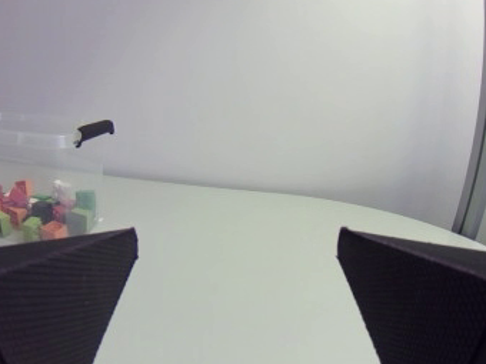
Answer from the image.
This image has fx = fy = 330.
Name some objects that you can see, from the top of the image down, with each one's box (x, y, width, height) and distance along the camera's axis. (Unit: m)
colored cube block: [7, 187, 22, 21], 0.378 m
colored cube block: [76, 190, 21, 27], 0.457 m
colored cube block: [30, 201, 24, 23], 0.383 m
colored cube block: [3, 207, 24, 21], 0.387 m
colored cube block: [66, 208, 28, 28], 0.439 m
colored cube block: [21, 217, 20, 24], 0.392 m
colored cube block: [40, 221, 27, 19], 0.391 m

